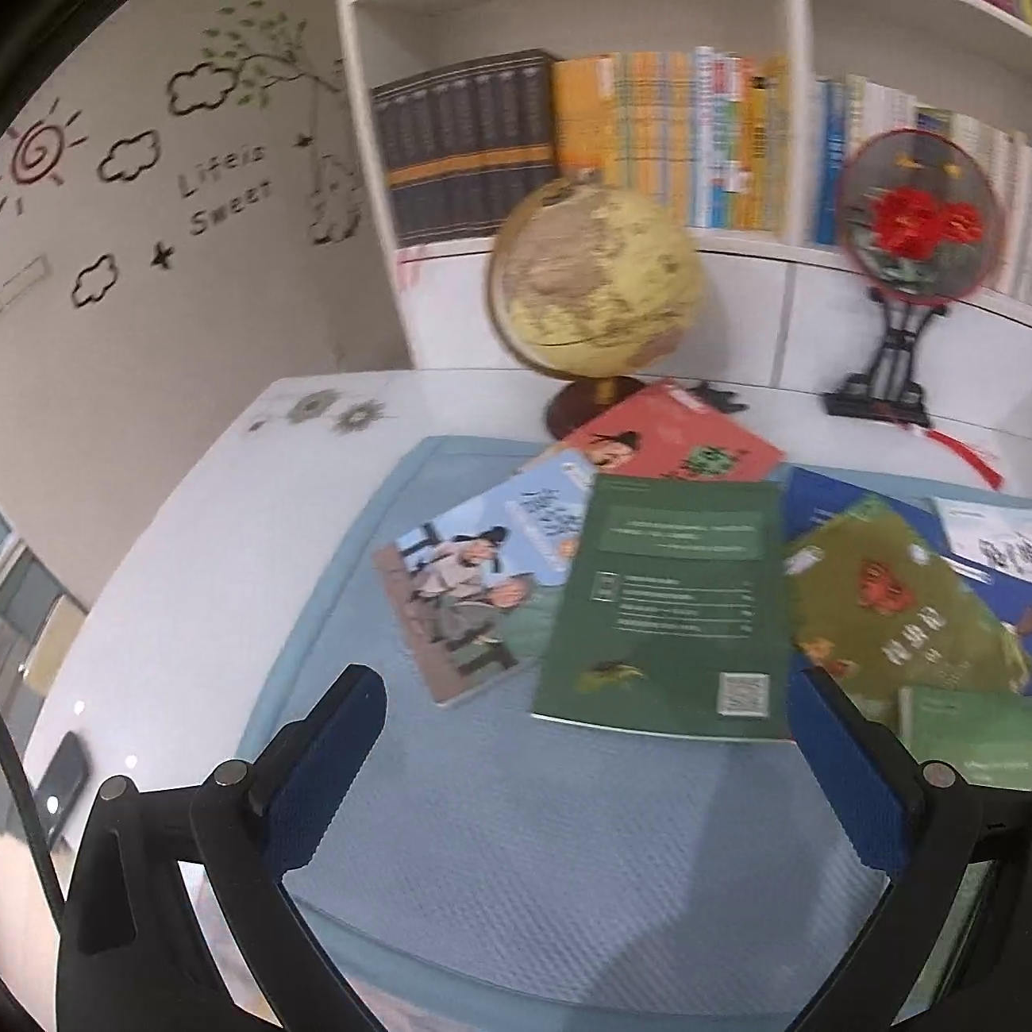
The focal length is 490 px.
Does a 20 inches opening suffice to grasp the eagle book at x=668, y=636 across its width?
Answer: Yes
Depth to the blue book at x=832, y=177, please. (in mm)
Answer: It's 376 millimetres away.
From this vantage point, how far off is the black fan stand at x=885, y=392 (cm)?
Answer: It's about 50.4 centimetres away.
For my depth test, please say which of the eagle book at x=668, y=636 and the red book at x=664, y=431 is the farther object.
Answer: The red book sits farther back.
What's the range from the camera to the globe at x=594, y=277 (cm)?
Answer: Close to 34.2 centimetres.
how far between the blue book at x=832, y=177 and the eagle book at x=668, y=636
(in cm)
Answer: approx 51.0 centimetres
